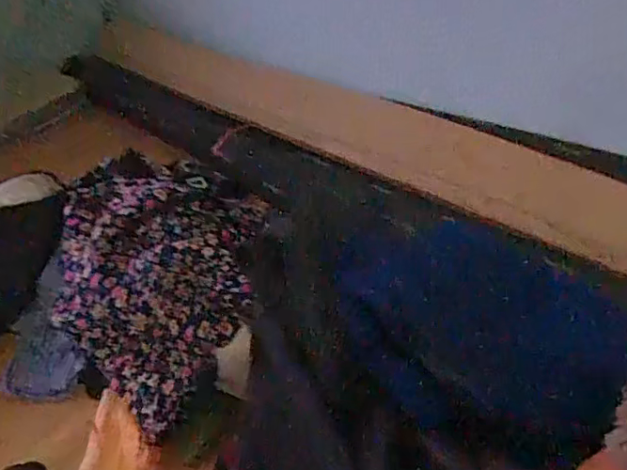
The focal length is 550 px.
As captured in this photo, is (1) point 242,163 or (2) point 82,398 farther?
(1) point 242,163

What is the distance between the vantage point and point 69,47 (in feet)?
3.652

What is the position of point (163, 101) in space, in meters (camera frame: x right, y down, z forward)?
(-0.338, -0.298, 1.226)

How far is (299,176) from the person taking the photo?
134.7 cm

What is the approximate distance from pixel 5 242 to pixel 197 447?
0.473m

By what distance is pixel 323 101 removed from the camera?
44.50 inches

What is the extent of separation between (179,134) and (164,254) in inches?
20.84

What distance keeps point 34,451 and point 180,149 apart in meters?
0.700

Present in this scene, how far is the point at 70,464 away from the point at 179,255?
0.349 metres

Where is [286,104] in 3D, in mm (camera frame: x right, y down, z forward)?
(-60, -278, 1174)

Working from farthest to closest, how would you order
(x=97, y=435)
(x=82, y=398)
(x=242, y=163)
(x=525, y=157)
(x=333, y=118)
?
(x=242, y=163) → (x=333, y=118) → (x=525, y=157) → (x=82, y=398) → (x=97, y=435)

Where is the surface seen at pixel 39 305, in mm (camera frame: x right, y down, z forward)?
(-456, 116, 910)

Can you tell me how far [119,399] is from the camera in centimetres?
83.2

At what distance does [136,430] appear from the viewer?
31.20 inches

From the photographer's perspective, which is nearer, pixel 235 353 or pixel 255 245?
pixel 235 353

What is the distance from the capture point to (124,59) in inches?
44.06

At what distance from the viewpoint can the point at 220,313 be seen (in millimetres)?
832

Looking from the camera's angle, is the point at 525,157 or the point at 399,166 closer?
the point at 525,157

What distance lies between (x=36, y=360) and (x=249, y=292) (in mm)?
372

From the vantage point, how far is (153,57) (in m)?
1.113

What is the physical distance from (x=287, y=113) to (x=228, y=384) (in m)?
0.624

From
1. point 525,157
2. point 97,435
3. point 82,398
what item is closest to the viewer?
point 97,435

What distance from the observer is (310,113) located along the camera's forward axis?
3.926 ft
